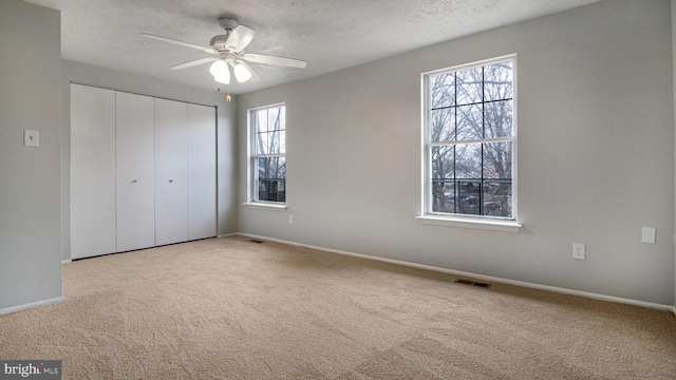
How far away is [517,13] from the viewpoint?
289cm

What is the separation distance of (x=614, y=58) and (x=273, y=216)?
4.30 m

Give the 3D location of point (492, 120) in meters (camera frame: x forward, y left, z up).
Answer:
(3.31, -1.47, 0.66)

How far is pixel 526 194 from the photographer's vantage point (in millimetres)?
3080

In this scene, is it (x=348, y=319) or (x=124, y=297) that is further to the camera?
(x=124, y=297)

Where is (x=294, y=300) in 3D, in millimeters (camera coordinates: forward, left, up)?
(2775, 349, -879)

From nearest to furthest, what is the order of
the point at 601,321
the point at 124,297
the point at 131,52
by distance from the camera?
1. the point at 601,321
2. the point at 124,297
3. the point at 131,52

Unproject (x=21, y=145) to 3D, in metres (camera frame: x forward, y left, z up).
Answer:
(2.63, 2.39, 0.34)

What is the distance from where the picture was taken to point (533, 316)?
244cm

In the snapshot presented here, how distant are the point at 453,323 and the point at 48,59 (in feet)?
11.9

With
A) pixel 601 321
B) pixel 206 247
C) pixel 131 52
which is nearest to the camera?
pixel 601 321

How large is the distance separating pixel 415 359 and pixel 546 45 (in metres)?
2.74

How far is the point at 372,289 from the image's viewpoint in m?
3.04

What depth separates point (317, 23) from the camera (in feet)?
10.0

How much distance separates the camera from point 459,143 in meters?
3.47

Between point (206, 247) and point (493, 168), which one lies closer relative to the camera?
point (493, 168)

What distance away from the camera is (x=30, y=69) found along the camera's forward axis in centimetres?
266

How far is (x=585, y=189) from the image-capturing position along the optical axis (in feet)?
9.19

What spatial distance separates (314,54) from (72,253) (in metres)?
3.65

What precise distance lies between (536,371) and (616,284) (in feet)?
4.92

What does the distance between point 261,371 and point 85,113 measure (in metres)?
3.98

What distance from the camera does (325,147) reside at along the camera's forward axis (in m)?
4.59
